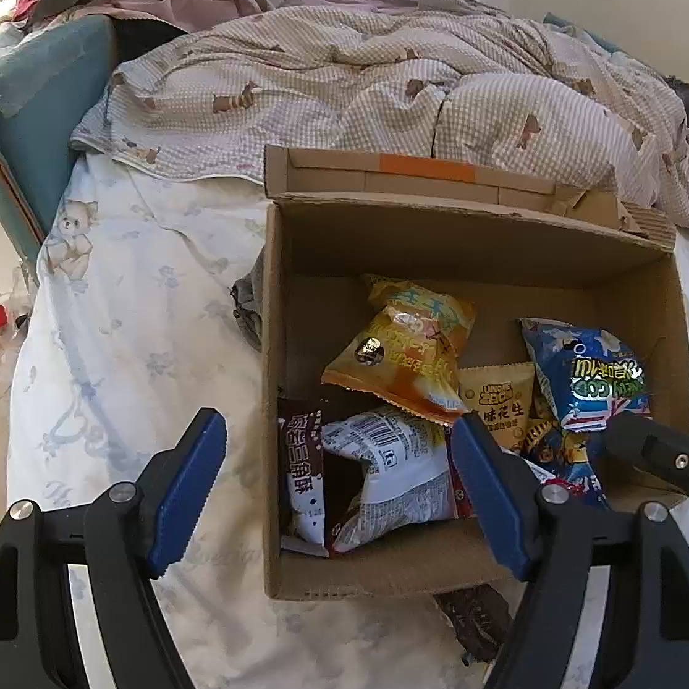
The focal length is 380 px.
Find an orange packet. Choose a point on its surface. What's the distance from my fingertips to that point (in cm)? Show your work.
Where the fingertips would meet: at (336, 417), depth ~ 13.1 cm
Orange packet: at (405, 358), depth ~ 20.0 cm
Ahead = object depth - fingertip depth = 20.0 - 13.1 = 6.9 cm
Right of the fingertips ~ 3.6 cm
Down from the fingertips ~ -1.3 cm
Straight-line distance = sqrt(ahead**2 + right**2 + down**2) = sqrt(6.9**2 + 3.6**2 + (-1.3)**2) = 7.9 cm
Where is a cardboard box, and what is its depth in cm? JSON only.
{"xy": [343, 218], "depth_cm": 18.3}
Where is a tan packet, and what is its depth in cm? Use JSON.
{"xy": [497, 391], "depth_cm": 23.9}
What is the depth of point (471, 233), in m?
0.197
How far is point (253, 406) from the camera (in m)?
0.267
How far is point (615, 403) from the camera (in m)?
0.197
